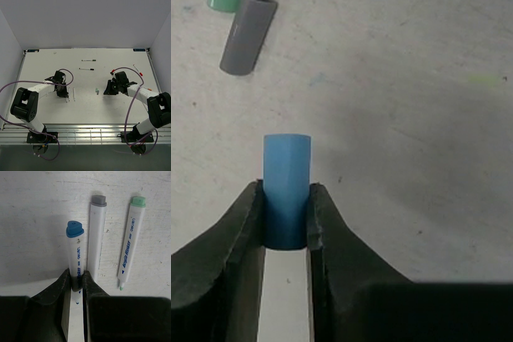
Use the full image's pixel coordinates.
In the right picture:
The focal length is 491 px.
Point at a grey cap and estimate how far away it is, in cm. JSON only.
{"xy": [248, 34], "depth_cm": 17.5}
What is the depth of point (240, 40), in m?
0.17
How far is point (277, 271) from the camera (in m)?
0.21
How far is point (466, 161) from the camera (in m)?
0.16
